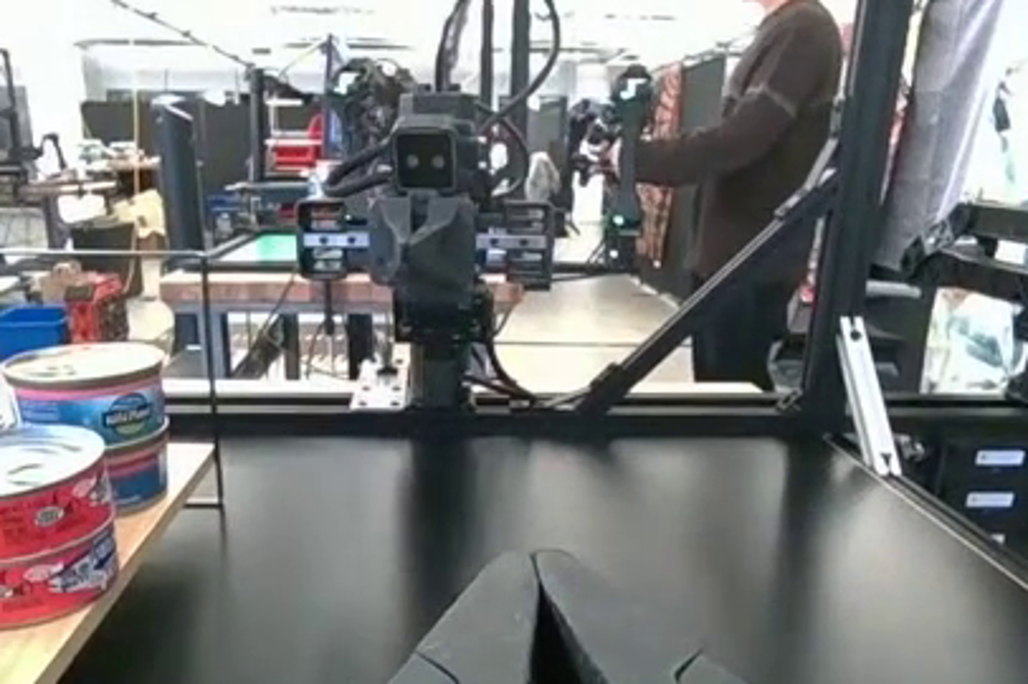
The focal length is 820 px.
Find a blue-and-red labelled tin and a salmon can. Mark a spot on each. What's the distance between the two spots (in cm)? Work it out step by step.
Blue-and-red labelled tin: pixel (29, 591), depth ≈ 35.5 cm
Salmon can: pixel (6, 490), depth ≈ 34.3 cm
Offset across the image ≈ 4.5 cm
Depth offset = 35.5 - 34.3 = 1.2 cm
Total distance = sqrt(offset across the image^2 + depth offset^2) = sqrt(4.5^2 + 1.2^2) = 4.7 cm
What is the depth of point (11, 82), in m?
3.718
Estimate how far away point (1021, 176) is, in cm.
224.0
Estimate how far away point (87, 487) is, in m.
0.367
